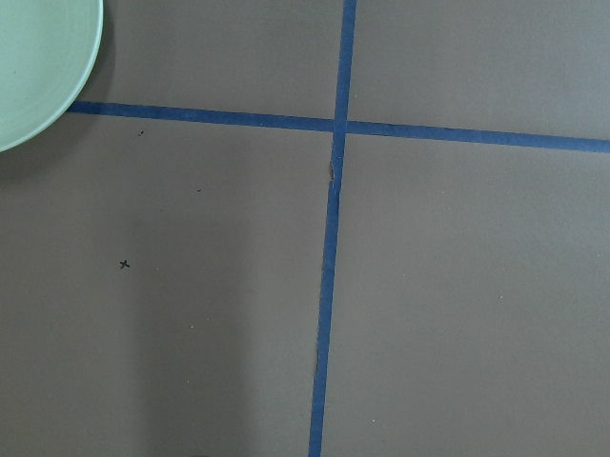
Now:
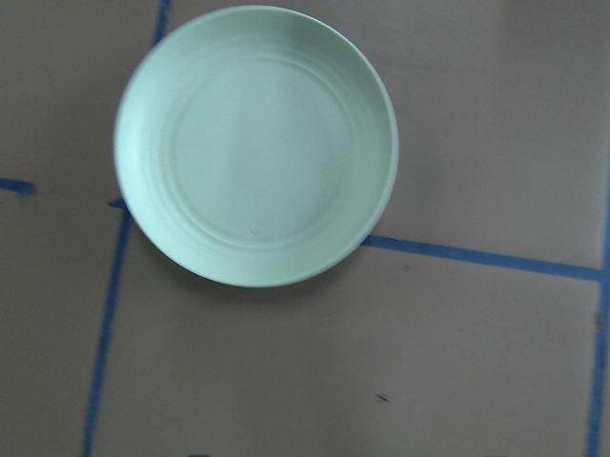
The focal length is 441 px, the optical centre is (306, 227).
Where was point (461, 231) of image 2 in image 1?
[194, 91]
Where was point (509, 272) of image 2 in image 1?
[243, 129]
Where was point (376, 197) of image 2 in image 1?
[88, 56]
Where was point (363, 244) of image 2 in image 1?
[94, 112]
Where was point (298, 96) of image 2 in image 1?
out of view
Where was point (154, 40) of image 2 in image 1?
out of view
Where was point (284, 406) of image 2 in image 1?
[32, 281]
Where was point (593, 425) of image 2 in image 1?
[330, 269]
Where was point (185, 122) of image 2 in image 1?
out of view
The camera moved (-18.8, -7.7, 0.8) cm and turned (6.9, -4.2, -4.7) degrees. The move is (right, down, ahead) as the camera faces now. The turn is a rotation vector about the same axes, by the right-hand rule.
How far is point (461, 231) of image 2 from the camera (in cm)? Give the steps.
Same point in image 1: (194, 91)
Lens distortion: small
Corrected for the turn = (194, 91) rotated by (-6.9, 4.2, 4.7) degrees = (239, 142)
Disparity in x = 239 - 461 = -222 px
Pixels from centre = 239 - 306 = -67 px
Depth = (focal length · move right - pixels from centre · move ahead) / disparity = (441 · (-18.8) - (-67) · 0.8) / (-222) = (-8290.8 - (-53.6)) / (-222) = -8237.2 / (-222) = 37.1 cm
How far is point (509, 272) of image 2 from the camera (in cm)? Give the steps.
Same point in image 1: (243, 129)
Lens distortion: small
Corrected for the turn = (243, 129) rotated by (-6.9, 4.2, 4.7) degrees = (282, 181)
Disparity in x = 282 - 509 = -227 px
Pixels from centre = 282 - 306 = -24 px
Depth = (focal length · move right - pixels from centre · move ahead) / disparity = (441 · (-18.8) - (-24) · 0.8) / (-227) = (-8290.8 - (-19.2)) / (-227) = -8271.6 / (-227) = 36.4 cm
